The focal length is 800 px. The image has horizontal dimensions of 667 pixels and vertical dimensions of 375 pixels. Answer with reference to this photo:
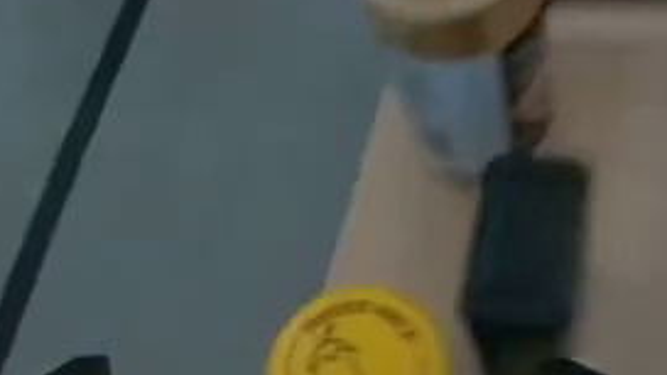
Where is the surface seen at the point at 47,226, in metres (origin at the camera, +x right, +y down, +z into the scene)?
(-0.596, 0.081, 1.608)

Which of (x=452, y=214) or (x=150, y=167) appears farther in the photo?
(x=150, y=167)

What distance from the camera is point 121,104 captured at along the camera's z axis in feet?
5.651

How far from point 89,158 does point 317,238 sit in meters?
0.578

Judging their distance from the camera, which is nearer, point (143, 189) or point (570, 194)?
point (570, 194)

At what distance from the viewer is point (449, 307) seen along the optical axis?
317 mm

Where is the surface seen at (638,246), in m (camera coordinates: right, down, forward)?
(0.115, 0.023, 0.310)

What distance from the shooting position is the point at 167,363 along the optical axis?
136.4 cm

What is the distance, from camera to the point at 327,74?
1601 mm

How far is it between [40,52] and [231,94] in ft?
1.881

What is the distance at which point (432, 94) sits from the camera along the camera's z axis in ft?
0.955

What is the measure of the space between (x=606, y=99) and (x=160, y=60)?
1.519m

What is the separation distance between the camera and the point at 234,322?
137.1cm

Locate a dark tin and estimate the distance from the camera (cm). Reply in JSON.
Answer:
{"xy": [528, 256], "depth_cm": 23.2}

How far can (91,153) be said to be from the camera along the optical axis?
167.3cm

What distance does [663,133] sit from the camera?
0.330m

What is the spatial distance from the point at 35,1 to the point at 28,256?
0.751 meters

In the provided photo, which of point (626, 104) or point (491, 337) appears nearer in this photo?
point (491, 337)
